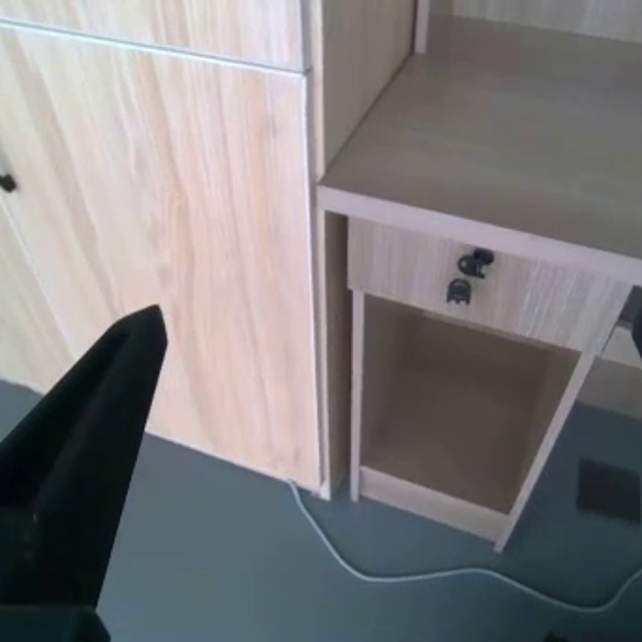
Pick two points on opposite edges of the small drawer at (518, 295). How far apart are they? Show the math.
True size: about 28.3 cm
Edge pixels: (349, 257), (616, 318)
Size in pixels = sqrt((616 - 349)^2 + (318 - 257)^2) = 274 px
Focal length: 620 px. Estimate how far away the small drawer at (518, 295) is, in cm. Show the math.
Distance from the camera = focal length * true size / size in pixels = 620 * 28.3 / 274 = 64.0 cm
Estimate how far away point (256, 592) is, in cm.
101.2
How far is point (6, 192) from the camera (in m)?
0.77
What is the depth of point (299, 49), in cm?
51.6
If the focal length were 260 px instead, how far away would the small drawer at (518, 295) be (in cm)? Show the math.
Distance from the camera = focal length * true size / size in pixels = 260 * 28.3 / 274 = 26.9 cm
